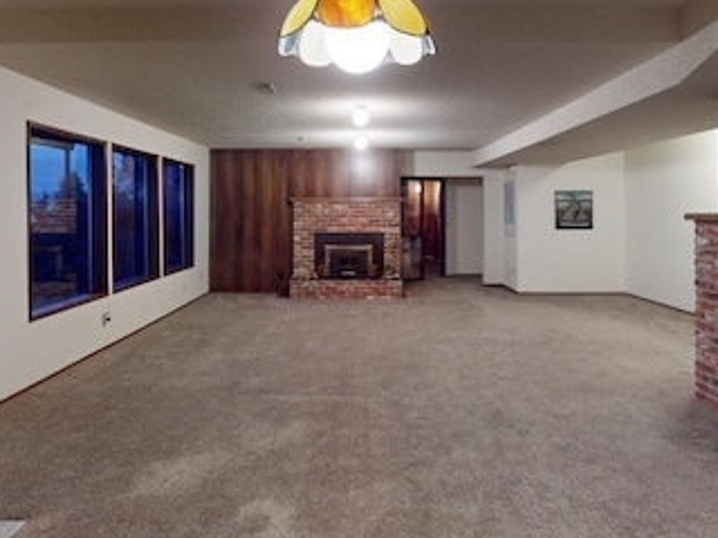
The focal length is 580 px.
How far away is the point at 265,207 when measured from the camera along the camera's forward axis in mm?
9241

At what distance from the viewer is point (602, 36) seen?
3236 millimetres

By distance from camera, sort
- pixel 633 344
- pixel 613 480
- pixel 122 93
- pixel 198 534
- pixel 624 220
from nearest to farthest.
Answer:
pixel 198 534, pixel 613 480, pixel 122 93, pixel 633 344, pixel 624 220

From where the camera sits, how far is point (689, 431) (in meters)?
3.44

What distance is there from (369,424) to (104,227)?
3.45m

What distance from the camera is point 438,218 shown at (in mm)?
11597

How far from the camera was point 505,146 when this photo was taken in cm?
770

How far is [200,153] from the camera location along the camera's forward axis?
8.76 m

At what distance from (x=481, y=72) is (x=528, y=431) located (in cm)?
249

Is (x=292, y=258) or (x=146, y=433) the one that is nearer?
(x=146, y=433)

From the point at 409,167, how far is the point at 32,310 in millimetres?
6430

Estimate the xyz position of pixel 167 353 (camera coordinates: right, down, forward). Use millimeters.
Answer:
(-1791, 780, 5454)

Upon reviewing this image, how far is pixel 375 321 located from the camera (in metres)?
6.90

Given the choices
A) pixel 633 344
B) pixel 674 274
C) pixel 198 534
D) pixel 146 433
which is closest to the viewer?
pixel 198 534

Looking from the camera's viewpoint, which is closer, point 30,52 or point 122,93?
point 30,52

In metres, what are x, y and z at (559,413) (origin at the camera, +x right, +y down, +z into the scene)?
(1.30, 0.93, 3.76)

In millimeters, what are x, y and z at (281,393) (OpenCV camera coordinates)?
(-554, 893, 4208)

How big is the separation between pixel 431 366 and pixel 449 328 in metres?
1.64

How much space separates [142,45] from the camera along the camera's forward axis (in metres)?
3.41

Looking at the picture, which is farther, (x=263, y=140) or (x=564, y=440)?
(x=263, y=140)

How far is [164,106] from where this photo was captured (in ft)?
17.7

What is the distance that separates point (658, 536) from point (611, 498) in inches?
12.7

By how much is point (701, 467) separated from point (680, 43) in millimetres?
2323
